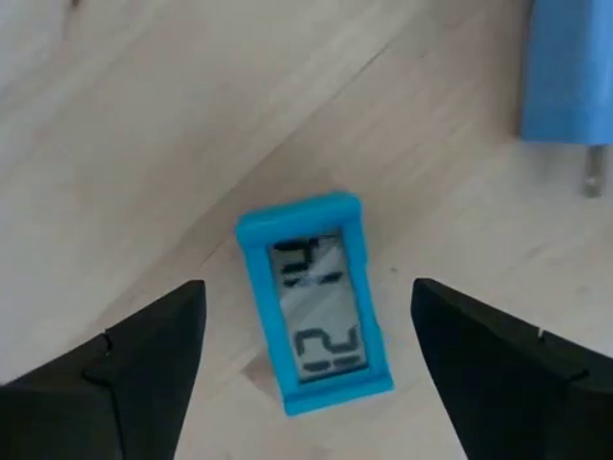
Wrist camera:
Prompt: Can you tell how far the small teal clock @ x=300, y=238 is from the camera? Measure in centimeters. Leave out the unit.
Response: 11.8

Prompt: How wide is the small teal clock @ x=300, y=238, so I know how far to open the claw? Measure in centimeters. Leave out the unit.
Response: 3.3

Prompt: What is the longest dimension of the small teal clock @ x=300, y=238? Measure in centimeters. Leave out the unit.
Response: 6.3

